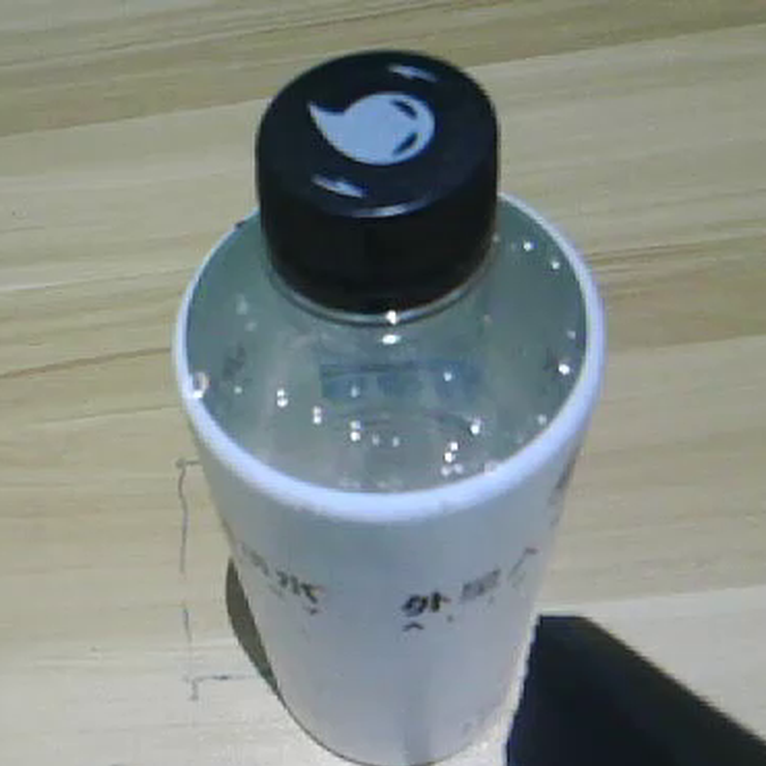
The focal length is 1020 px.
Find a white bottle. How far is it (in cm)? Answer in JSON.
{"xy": [390, 520], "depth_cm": 14.2}
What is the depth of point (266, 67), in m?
0.416
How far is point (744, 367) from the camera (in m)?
0.314
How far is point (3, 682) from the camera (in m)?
0.296
